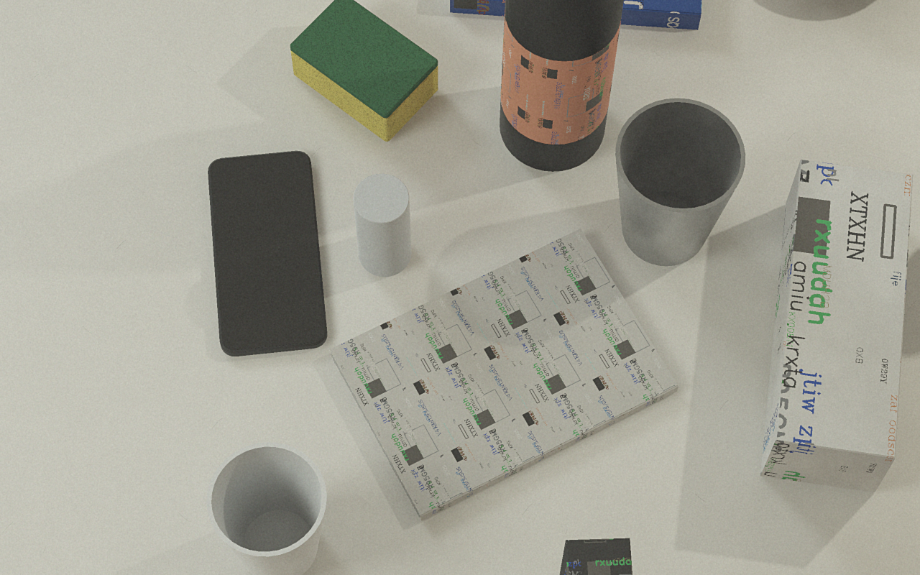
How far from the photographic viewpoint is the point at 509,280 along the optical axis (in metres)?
1.37

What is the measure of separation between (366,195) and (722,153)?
240mm

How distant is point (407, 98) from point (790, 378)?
1.108 feet

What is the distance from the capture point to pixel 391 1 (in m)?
1.47

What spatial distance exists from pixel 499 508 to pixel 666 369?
14.8cm

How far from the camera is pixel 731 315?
1.37m

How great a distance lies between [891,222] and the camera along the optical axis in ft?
4.34

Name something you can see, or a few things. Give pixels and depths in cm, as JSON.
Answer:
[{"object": "cylinder", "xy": [382, 224], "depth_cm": 130.5}, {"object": "sponge", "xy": [364, 67], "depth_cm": 140.2}]

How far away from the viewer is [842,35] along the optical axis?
1463 mm

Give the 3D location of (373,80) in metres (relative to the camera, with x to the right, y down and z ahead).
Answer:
(-0.061, -0.146, 1.398)

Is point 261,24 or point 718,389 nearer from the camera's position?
point 718,389

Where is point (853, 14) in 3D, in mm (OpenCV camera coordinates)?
(291, -202, 1470)

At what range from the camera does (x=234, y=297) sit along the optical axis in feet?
4.47

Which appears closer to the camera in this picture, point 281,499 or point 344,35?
point 281,499

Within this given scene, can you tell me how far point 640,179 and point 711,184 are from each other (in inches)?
1.99

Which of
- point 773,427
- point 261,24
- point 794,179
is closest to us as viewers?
point 773,427

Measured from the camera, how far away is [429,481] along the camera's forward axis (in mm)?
1306

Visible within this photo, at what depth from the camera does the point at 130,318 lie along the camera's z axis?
1364mm
